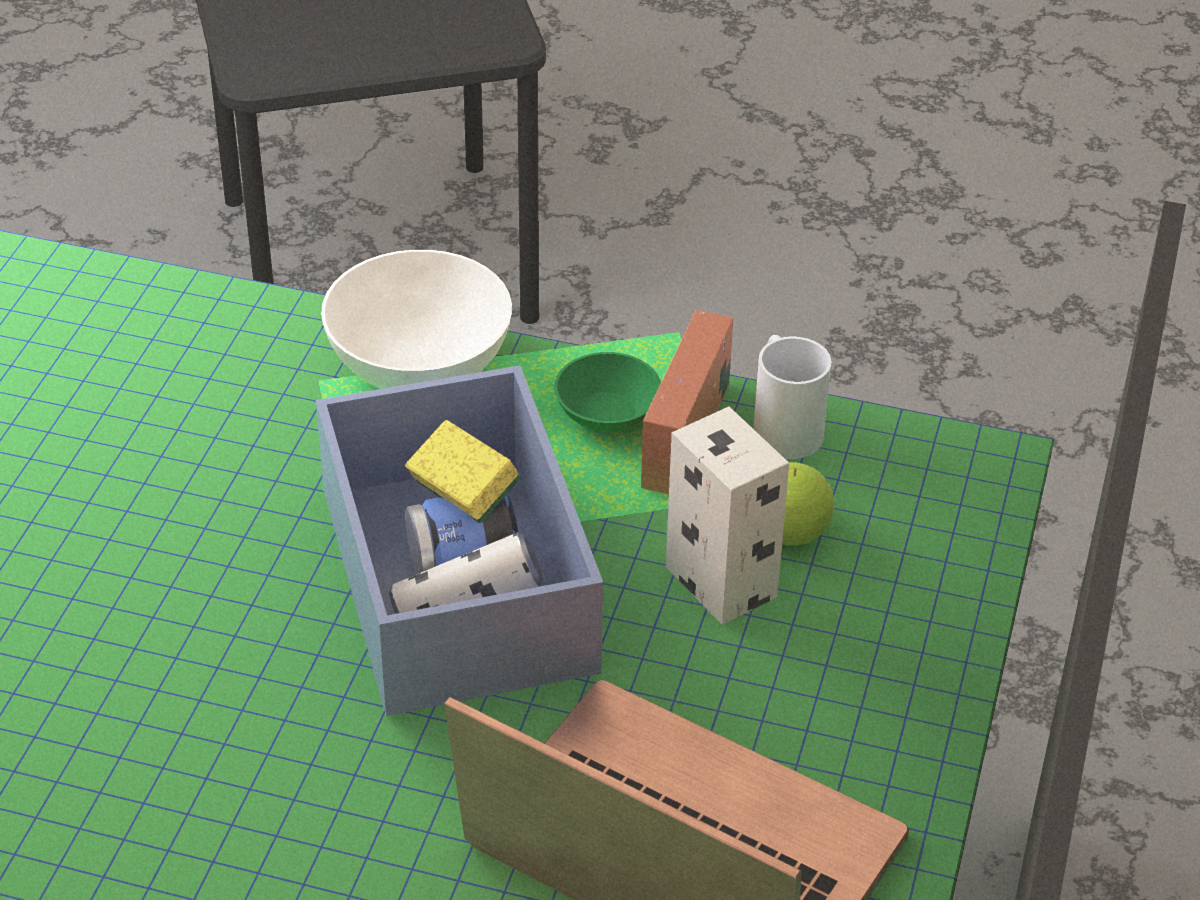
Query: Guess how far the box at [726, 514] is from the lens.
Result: Estimated at 7.0 ft.
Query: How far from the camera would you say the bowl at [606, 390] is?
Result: It's 8.1 ft away.
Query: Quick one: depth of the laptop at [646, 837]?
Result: I'd estimate 6.1 ft.
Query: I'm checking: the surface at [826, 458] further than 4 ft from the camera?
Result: yes
